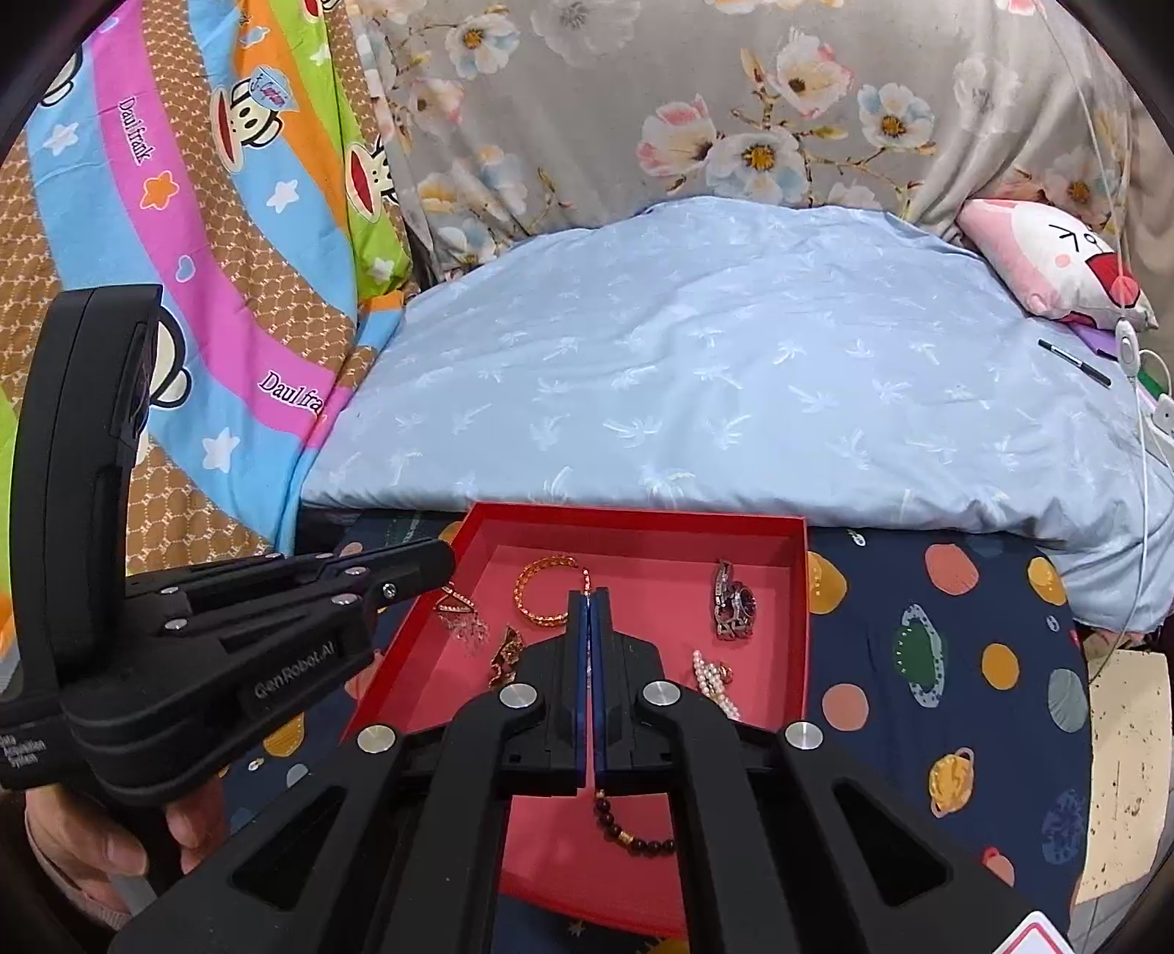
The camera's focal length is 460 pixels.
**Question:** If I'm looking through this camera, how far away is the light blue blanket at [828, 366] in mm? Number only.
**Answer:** 405

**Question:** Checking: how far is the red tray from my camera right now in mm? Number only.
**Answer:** 321

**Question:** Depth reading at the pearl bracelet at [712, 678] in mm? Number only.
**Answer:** 236

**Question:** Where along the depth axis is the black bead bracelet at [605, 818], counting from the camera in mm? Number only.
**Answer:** 197

